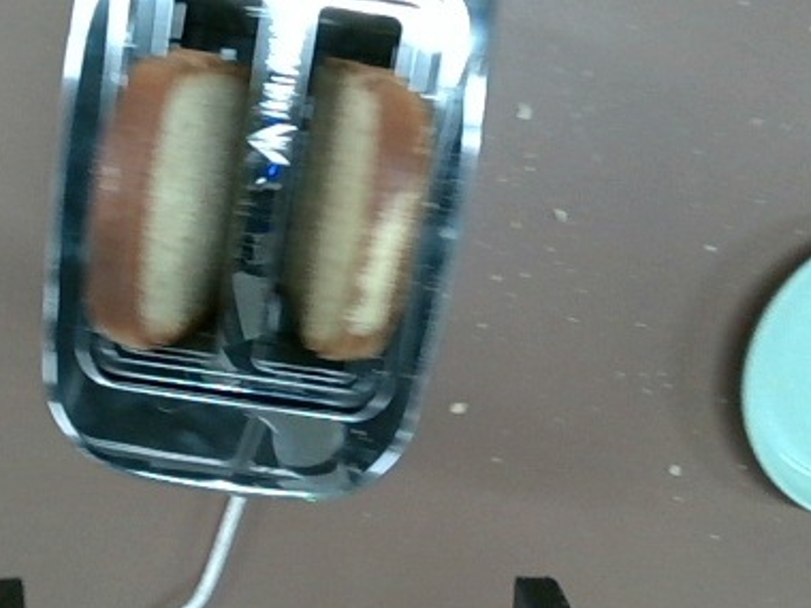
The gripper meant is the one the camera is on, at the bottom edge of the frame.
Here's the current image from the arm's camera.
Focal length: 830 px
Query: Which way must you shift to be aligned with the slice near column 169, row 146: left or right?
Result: Left, as far as I can tell.
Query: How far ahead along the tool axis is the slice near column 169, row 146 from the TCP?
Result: 111mm ahead.
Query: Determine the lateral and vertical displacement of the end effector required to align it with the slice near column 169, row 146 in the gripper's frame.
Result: Move 40mm left and 97mm up.
